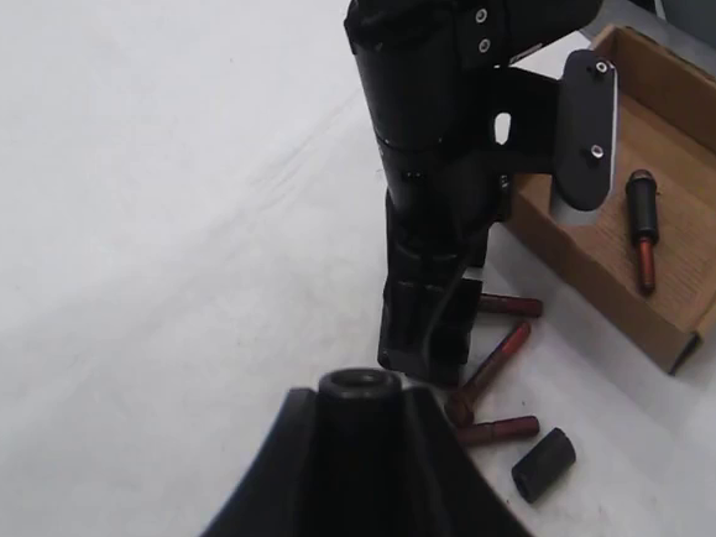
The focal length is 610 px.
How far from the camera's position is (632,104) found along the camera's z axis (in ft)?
1.352

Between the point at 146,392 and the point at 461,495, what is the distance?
0.285 metres

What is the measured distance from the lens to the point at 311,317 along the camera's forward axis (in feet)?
1.158

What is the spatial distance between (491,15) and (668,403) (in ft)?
0.735

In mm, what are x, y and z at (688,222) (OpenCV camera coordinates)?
(196, -28, 365)

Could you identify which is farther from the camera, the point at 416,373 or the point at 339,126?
the point at 339,126

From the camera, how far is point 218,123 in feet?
1.435

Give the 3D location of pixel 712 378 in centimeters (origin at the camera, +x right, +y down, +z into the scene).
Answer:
(18.4, 5.7, 32.1)

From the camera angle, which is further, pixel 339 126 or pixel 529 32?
pixel 339 126

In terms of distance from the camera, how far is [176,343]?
13.81 inches

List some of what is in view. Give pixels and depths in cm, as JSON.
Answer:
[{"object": "black cylindrical sleeve", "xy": [544, 465], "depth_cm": 29.2}]

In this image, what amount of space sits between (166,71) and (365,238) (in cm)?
22.0

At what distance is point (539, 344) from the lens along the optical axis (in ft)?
1.106

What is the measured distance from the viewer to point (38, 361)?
0.351 metres

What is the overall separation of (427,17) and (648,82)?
273 mm

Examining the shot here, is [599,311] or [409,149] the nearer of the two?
[409,149]

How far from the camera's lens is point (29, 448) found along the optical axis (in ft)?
1.072

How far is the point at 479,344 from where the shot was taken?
0.338 metres
